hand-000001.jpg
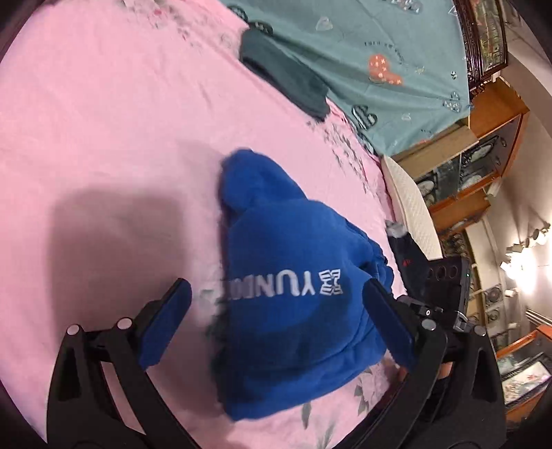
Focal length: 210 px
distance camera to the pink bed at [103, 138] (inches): 3.9
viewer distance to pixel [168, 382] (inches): 3.0
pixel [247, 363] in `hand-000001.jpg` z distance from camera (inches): 3.8
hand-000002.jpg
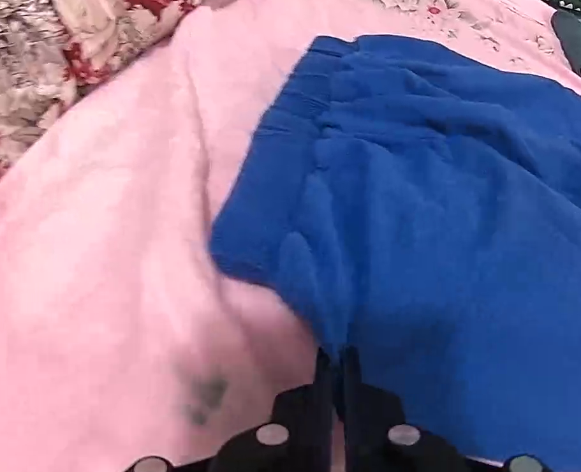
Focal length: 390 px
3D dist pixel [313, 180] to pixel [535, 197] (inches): 4.2
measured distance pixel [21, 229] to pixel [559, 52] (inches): 22.0
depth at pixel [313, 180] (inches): 6.8
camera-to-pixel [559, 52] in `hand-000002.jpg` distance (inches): 14.5
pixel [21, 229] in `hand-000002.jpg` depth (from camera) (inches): 6.6
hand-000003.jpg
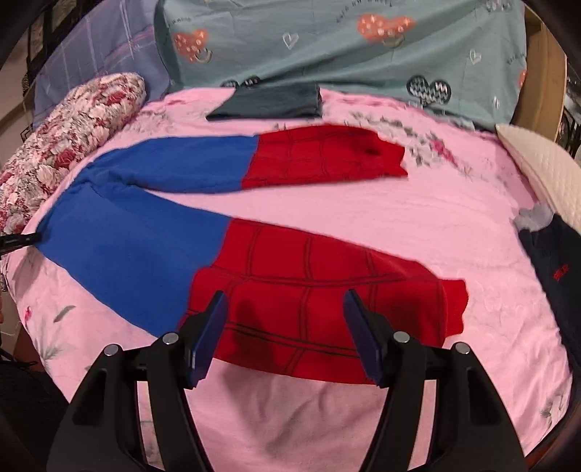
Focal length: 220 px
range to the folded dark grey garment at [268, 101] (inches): 17.2
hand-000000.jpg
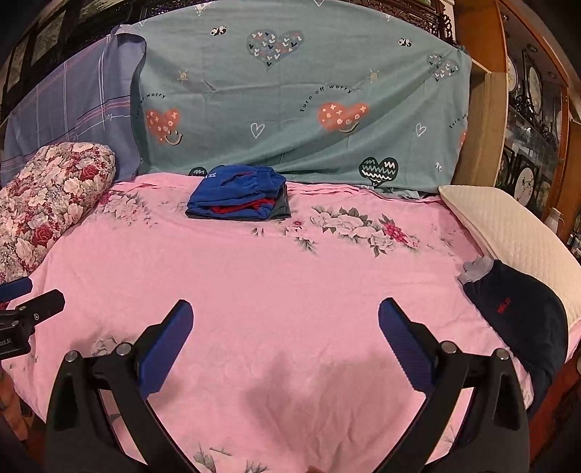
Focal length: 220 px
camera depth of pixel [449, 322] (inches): 11.7
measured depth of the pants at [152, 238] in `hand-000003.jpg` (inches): 7.4
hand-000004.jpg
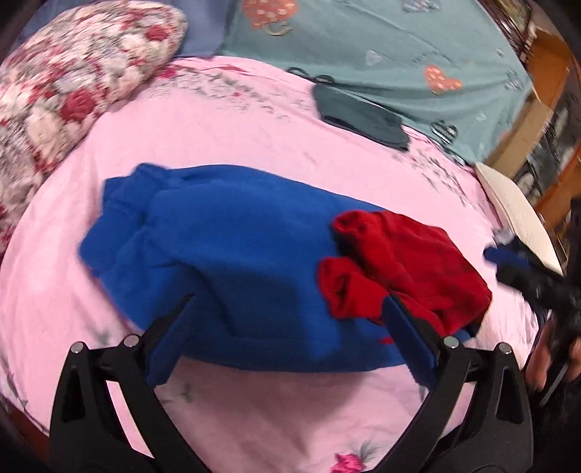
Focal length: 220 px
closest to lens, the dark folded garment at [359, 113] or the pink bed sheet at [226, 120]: pink bed sheet
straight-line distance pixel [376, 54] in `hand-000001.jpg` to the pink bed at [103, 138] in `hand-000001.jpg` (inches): 28.7
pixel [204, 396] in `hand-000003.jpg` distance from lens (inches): 4.4
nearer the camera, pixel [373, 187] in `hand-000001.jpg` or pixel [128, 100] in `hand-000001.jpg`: pixel [128, 100] in `hand-000001.jpg`
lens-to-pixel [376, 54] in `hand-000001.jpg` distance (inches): 18.0
